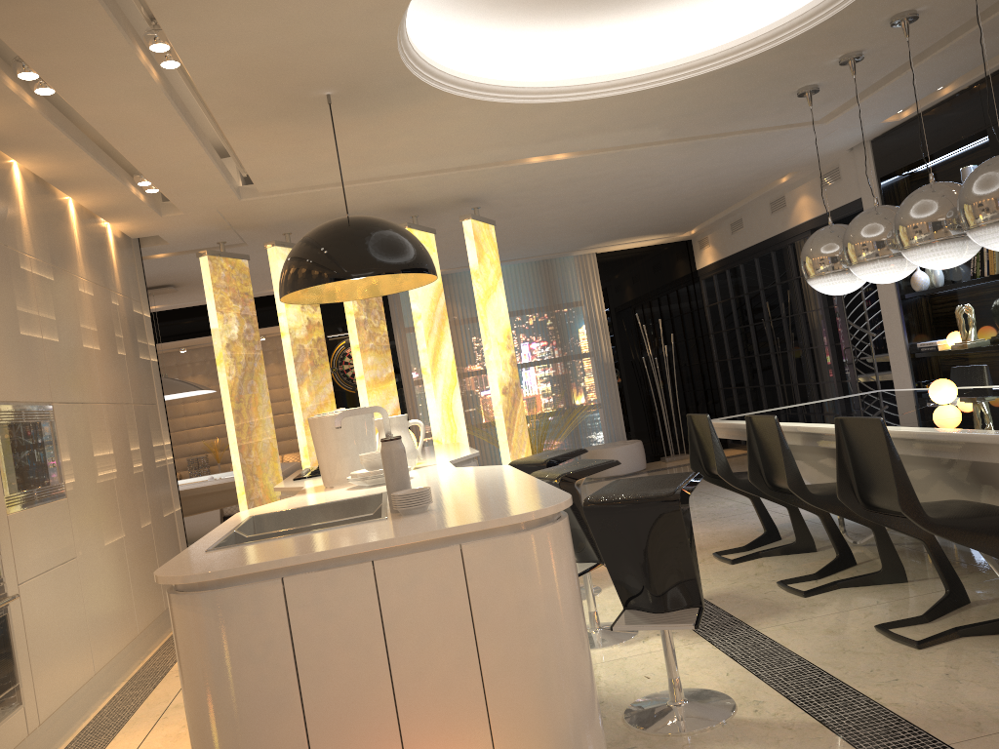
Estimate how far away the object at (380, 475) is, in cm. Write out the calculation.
Edges: (347, 476), (416, 472)
True size ≈ 28.0 cm
Size in the image = √((416 - 347)² + (476 - 472)²) = 69 px
Focal length ≈ 870 px
Depth = focal length · true size / size in the image = 870 · 28.0 / 69 = 353.0 cm
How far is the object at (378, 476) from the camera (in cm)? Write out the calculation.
Edges: (347, 476), (416, 476)
True size ≈ 27.7 cm
Size in the image = 416 - 347 = 69 px
Depth = focal length · true size / size in the image = 870 · 27.7 / 69 = 349.3 cm
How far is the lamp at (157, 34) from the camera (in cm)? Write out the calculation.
Edges: (150, 22), (167, 52)
True size ≈ 13.0 cm
Size in the image = √((167 - 150)² + (52 - 22)²) = 34 px
Depth = focal length · true size / size in the image = 870 · 13.0 / 34 = 332.6 cm
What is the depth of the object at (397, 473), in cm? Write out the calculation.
Edges: (382, 440), (393, 509)
True size ≈ 20.0 cm
Size in the image = √((393 - 382)² + (509 - 440)²) = 70 px
Depth = focal length · true size / size in the image = 870 · 20.0 / 70 = 248.6 cm
